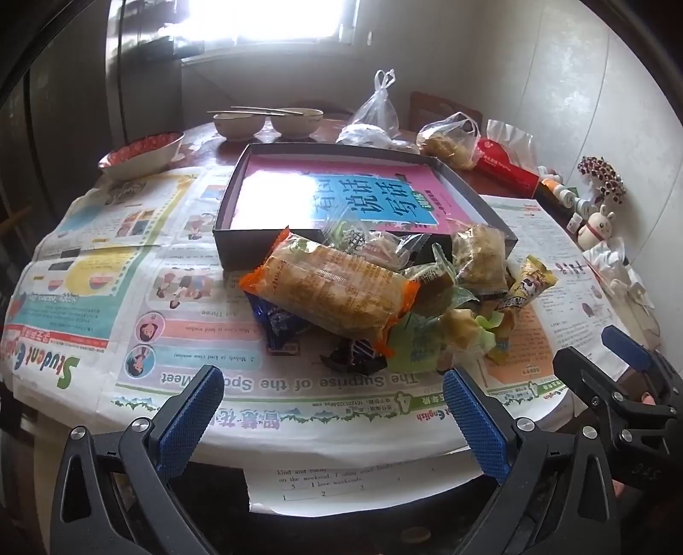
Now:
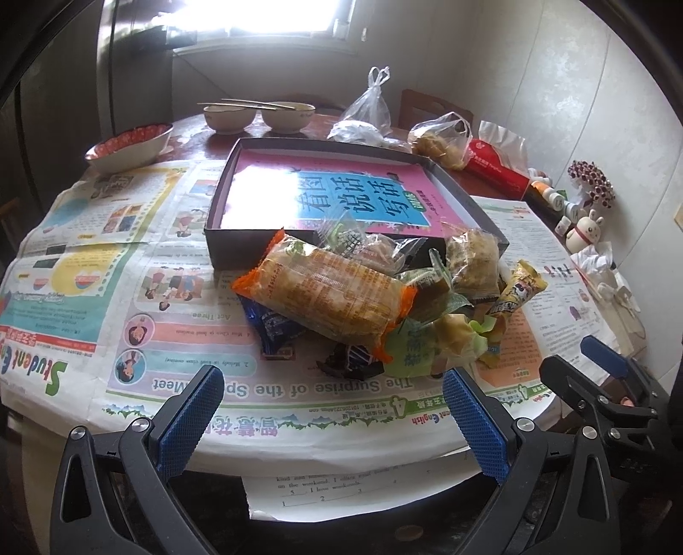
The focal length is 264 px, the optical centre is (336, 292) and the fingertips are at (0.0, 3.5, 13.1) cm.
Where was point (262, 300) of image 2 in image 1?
[267, 297]
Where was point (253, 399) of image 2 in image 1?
[257, 393]
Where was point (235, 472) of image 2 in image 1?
[237, 464]
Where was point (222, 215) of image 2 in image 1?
[232, 218]
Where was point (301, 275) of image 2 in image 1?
[304, 271]
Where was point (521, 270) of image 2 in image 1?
[530, 265]
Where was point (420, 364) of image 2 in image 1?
[425, 360]
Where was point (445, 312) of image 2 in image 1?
[450, 307]
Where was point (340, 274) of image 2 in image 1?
[343, 270]
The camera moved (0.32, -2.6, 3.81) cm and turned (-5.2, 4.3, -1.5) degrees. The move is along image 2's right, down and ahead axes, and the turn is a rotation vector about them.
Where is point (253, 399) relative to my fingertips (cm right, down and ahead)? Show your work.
Same point in image 1: (257, 393)
Lens distortion: too large to triangulate
Depth ≈ 14.0 cm
Right of the camera ≈ -4.8 cm
Down from the camera ≈ 6.3 cm
From the fingertips = (right, down, depth) - fingertips = (-4.8, 6.3, 14.0) - (0.0, 3.5, 13.1) = (-4.8, 2.8, 0.9) cm
Between the fingers? no
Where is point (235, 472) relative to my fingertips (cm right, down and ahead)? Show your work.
Same point in image 1: (237, 464)
Lens distortion: too large to triangulate
Depth ≈ 11.2 cm
Right of the camera ≈ -5.5 cm
Down from the camera ≈ 9.8 cm
From the fingertips = (right, down, depth) - fingertips = (-5.5, 9.8, 11.2) - (0.0, 3.5, 13.1) = (-5.5, 6.3, -1.9) cm
Between the fingers? no
